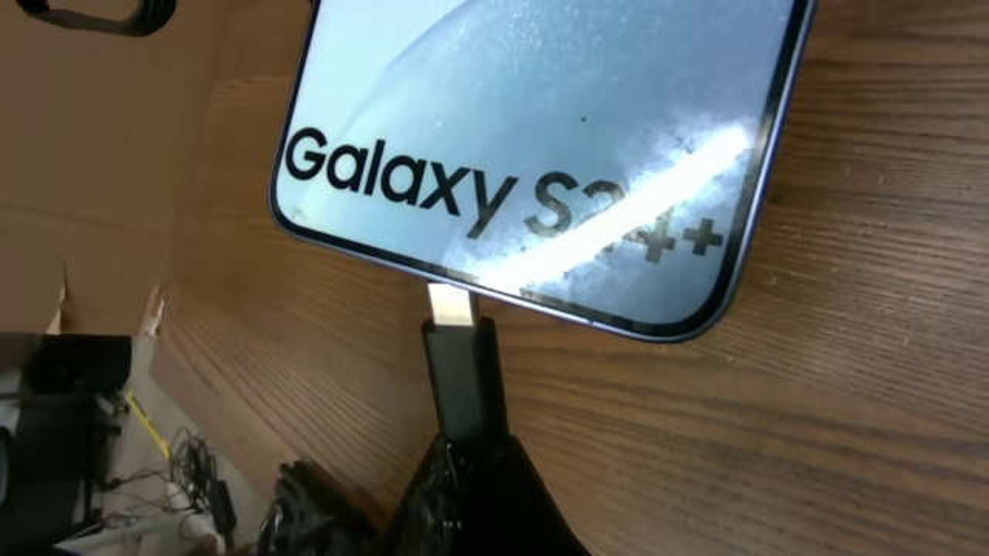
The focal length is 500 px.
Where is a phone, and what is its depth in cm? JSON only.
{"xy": [527, 145], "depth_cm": 7.6}
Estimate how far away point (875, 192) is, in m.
0.218
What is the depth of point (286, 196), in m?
0.090
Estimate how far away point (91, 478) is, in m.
2.779
